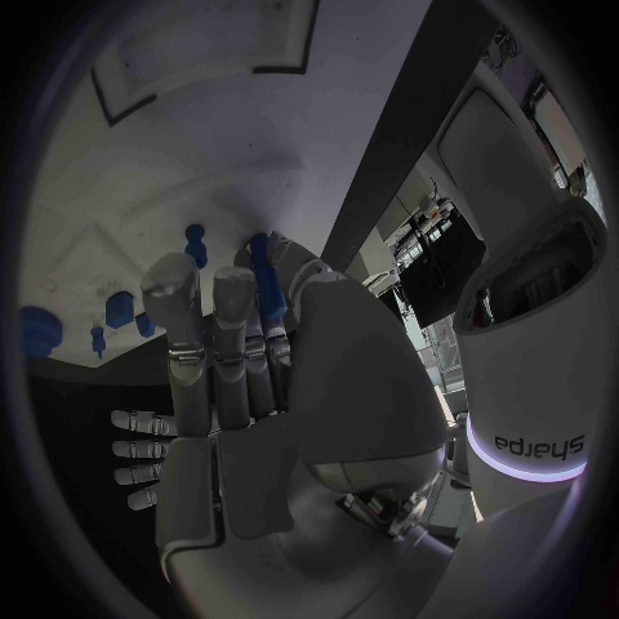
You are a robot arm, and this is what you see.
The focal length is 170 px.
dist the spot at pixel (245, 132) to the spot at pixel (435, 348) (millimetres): 3466
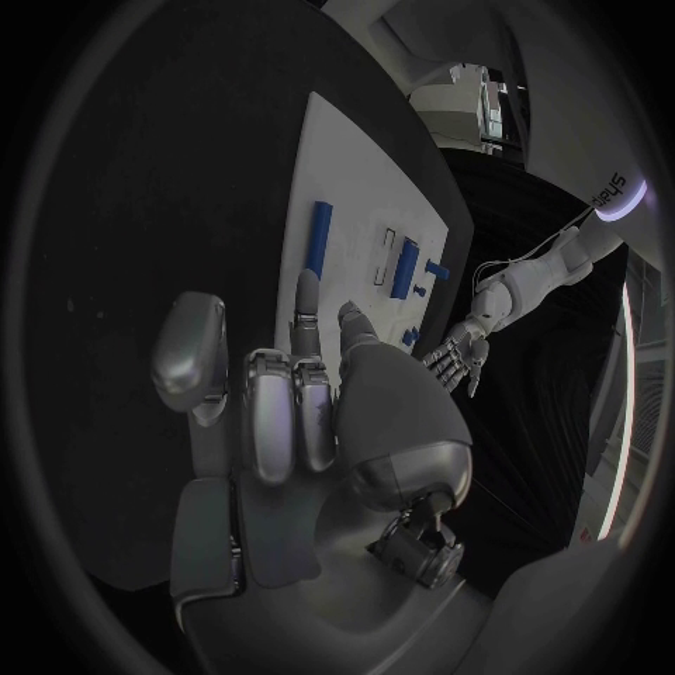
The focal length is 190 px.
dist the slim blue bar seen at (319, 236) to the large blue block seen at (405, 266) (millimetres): 132
